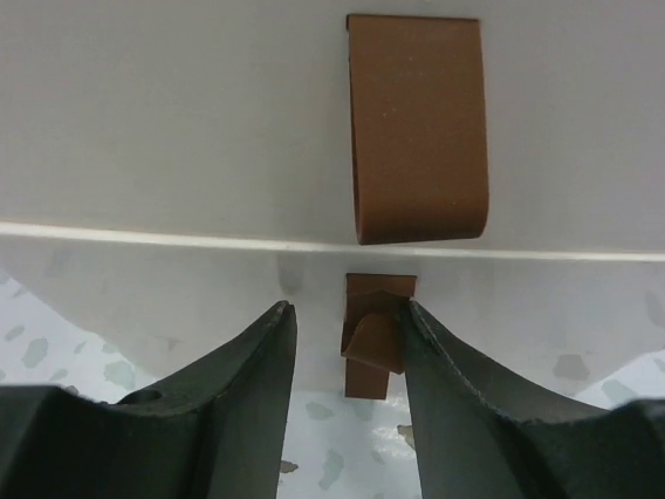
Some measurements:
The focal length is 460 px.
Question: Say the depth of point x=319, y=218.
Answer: roughly 12.1 centimetres

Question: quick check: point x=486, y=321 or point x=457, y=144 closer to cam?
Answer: point x=457, y=144

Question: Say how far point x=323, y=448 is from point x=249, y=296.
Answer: roughly 12.0 centimetres

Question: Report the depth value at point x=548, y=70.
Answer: roughly 8.4 centimetres

